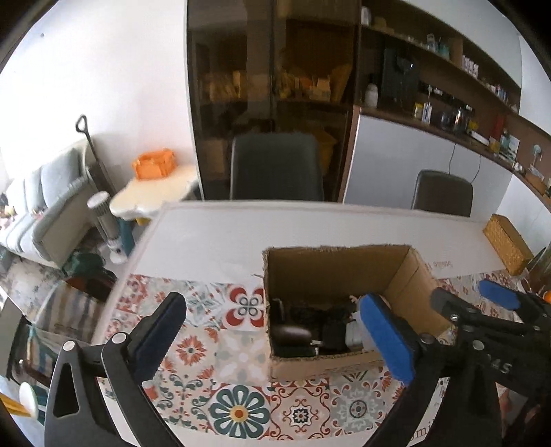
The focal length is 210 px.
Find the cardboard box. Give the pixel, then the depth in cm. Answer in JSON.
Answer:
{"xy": [344, 261], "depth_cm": 28.8}

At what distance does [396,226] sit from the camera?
1.815 ft

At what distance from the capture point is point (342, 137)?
1.06 m

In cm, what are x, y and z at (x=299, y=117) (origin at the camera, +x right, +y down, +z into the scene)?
(14.0, -62.3, 100.6)

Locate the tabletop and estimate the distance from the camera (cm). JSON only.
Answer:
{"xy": [214, 237], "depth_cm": 51.0}

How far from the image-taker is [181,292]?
1.271ft

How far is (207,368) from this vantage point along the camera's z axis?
27.8cm

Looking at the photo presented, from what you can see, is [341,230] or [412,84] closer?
[341,230]

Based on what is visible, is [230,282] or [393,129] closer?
[230,282]

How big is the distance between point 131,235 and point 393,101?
194.2cm

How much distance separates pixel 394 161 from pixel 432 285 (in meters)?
0.93

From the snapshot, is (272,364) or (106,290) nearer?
(272,364)

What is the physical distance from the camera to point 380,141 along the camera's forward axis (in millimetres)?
875

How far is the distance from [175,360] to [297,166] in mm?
809

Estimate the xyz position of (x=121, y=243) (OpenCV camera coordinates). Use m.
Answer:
(-1.127, 0.070, 1.281)

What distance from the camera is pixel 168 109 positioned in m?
1.18

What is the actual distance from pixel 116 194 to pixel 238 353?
6.136 feet

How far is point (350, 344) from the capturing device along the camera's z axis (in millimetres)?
269

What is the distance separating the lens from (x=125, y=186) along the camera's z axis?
1.56m
